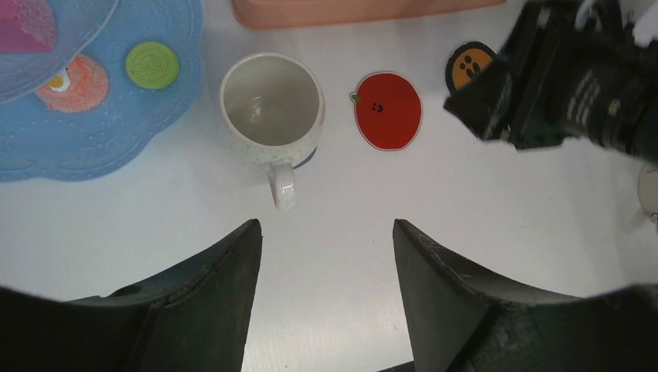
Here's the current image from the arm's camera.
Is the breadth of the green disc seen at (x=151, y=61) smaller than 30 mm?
no
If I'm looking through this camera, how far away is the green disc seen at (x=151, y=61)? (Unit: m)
about 0.306 m
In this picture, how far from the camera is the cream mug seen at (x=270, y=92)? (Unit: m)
about 0.317 m
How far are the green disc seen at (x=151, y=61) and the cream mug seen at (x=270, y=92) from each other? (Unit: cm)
about 11.2 cm
